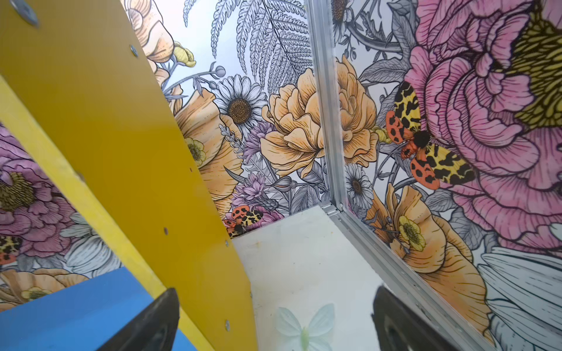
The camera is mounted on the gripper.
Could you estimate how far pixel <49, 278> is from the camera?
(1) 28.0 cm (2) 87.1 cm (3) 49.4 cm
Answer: 3
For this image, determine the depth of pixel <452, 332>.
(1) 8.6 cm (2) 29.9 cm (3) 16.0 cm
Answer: 2
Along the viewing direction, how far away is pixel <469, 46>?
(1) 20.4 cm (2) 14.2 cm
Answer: 1
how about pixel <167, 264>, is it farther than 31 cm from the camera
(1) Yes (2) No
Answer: 2
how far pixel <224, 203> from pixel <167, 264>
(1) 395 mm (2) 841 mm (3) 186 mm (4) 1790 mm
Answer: 1
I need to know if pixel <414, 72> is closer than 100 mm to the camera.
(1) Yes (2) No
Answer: 2
